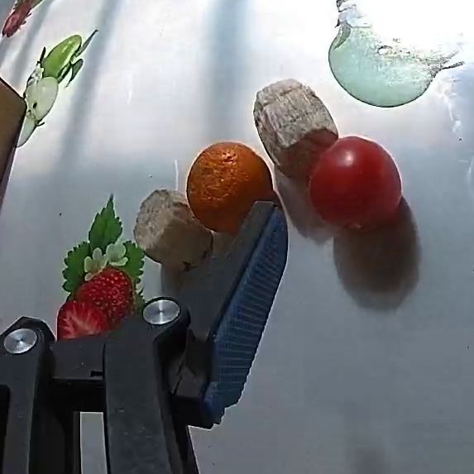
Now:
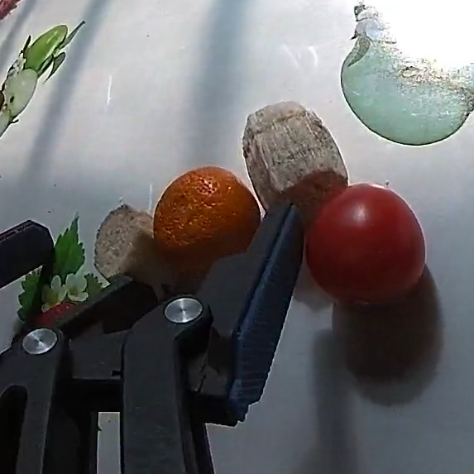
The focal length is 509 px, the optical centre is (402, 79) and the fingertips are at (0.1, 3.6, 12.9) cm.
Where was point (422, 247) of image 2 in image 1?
[399, 182]
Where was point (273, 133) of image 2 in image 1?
[278, 104]
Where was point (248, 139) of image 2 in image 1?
[258, 110]
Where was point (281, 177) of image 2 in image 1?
[287, 136]
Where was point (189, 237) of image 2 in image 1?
[217, 195]
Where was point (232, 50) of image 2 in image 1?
[235, 44]
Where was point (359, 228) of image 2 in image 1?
[348, 169]
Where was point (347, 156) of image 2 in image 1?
[337, 117]
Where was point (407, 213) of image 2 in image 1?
[386, 157]
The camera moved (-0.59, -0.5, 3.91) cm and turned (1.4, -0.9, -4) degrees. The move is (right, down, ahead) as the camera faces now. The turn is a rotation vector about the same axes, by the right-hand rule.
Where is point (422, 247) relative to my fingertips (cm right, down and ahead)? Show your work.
Match in image 1: (399, 182)
Lens distortion: too large to triangulate
Depth ~ 12.1 cm
Right of the camera ~ 0.5 cm
Down from the camera ~ 4.2 cm
Offset = (right, down, depth) - fingertips = (0.5, 4.2, 12.1) - (0.1, 3.6, 12.9) = (0.4, 0.6, -0.8) cm
Between the fingers? yes
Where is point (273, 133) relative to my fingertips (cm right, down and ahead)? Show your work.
Match in image 1: (278, 104)
Lens distortion: small
With the camera's turn undone = (278, 104) rotated by (-1.4, 0.9, 4) degrees = (284, 108)
Parallax in y = 108 - 133 = -25 px
Pixels from centre = 108 - 79 = 29 px
Depth = (focal length * move down - pixels from centre * move ahead) / parallax = (509 * (-0.5) - 29 * 3.91) / (-25) = (-254.5 - 113.39) / (-25) = -367.89 / (-25) = 14.7 cm
Right of the camera = (x - centre x) * depth / focal length = (273 - 402) * 14.7 / 509 = -3.7 cm
Down from the camera = (y - centre y) * depth / focal length = (133 - 79) * 14.7 / 509 = 1.6 cm
Offset = (right, down, depth) - fingertips = (-3.7, 1.6, 14.7) - (0.1, 3.6, 12.9) = (-3.8, -2.0, 1.8) cm
Between the fingers? no
